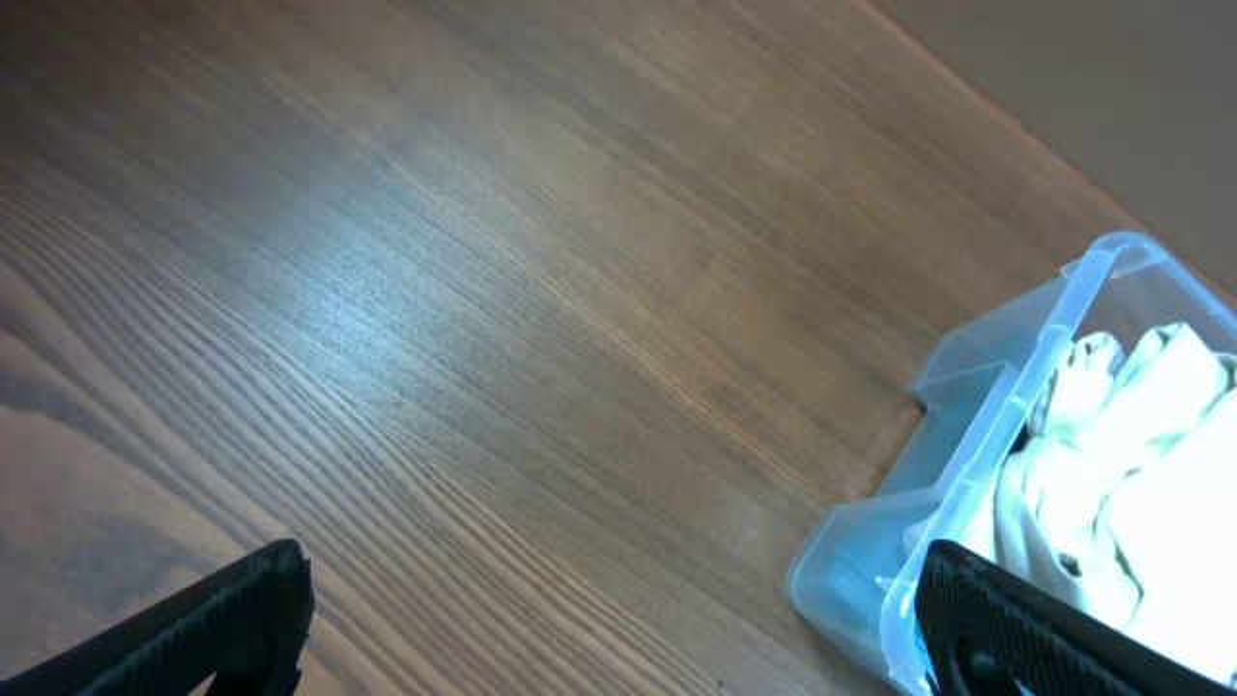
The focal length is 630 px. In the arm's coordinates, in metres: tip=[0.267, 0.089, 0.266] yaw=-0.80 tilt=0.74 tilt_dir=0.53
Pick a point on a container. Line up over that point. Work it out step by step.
Container: at (1123, 290)
Where the gripper would land: (513, 527)
Gap right in the picture ≈ 0.328 m
Gap up in the picture ≈ 0.133 m
Picture right, in the arm's axes = (cos(yaw), sin(yaw)) = (cos(-0.80), sin(-0.80)) = (0.697, -0.717)
Picture up, in the arm's axes = (-sin(yaw), cos(yaw)) = (0.717, 0.697)
Move = gap right × picture right + gap up × picture up = 0.328 × (0.697, -0.717) + 0.133 × (0.717, 0.697) = (0.324, -0.142) m
New position = tip + move = (0.267, 0.089) + (0.324, -0.142) = (0.591, -0.053) m
Distance to move = √(0.324² + (-0.142)²) = 0.354 m
Lined up before the move (within 0.02 m)? 0.354 ≥ 0.02, so no
